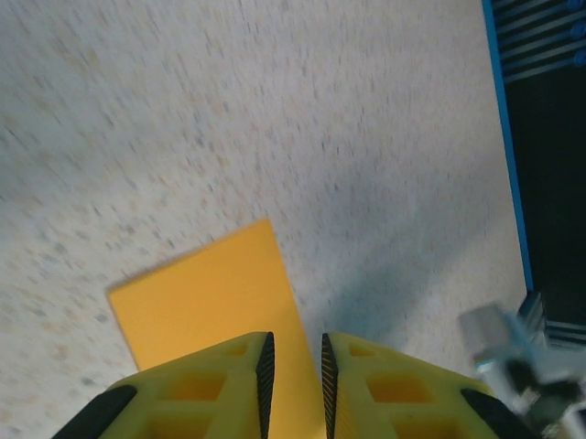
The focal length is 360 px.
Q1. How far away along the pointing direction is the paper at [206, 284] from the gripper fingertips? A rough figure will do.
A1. 86 millimeters

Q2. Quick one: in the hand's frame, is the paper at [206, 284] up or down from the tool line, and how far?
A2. 45 millimeters down

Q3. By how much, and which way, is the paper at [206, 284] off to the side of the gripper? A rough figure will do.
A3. 49 millimeters left

